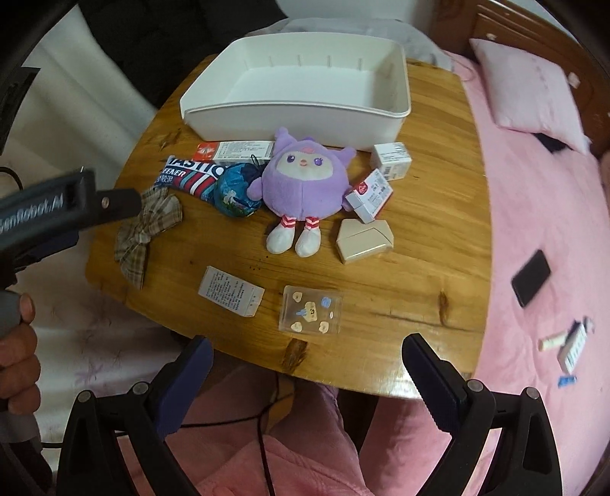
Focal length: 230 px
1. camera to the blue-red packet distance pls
The picture puts the blue-red packet at a depth of 273mm.
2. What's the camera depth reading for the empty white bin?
The z-distance from the camera to the empty white bin is 324mm.
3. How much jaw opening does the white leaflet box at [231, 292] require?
The physical width of the white leaflet box at [231, 292] comes out to 40mm.
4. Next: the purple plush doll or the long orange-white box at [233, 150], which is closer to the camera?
Comparing the purple plush doll with the long orange-white box at [233, 150], the nearer to the camera is the purple plush doll.
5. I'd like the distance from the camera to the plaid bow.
The plaid bow appears at a camera distance of 272mm.
